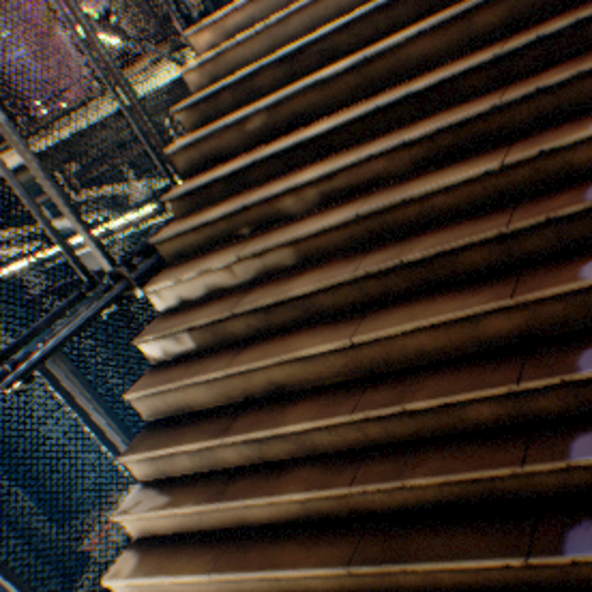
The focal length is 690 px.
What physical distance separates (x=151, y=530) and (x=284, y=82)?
3.57 m

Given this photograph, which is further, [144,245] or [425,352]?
[144,245]

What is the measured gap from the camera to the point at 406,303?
13.3 feet

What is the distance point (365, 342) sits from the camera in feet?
13.0

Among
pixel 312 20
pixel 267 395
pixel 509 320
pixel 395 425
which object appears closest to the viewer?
pixel 509 320

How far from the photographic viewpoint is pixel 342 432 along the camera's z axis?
396cm

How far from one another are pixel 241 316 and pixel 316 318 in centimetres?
57

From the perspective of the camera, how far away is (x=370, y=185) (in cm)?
470

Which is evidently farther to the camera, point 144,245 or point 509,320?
point 144,245

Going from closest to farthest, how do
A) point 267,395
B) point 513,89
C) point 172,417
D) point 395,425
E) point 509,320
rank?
point 509,320
point 395,425
point 513,89
point 267,395
point 172,417

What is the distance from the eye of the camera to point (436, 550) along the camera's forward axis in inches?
127

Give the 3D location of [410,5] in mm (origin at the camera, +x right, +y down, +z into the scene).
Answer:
(849, -2036, 5037)

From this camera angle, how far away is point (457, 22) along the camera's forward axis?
459 cm

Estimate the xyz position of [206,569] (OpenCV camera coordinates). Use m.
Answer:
(-0.52, 1.66, 4.18)

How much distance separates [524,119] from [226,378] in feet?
8.22

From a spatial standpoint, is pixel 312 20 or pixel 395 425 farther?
pixel 312 20

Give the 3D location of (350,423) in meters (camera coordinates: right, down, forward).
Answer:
(0.33, 0.74, 3.90)

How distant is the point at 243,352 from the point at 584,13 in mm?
2950

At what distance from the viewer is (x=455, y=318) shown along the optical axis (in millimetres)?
3609

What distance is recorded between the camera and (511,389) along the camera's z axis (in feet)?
10.6

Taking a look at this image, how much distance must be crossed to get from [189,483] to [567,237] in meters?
2.93

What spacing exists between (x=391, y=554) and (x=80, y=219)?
3619mm

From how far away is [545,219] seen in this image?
3.47 meters
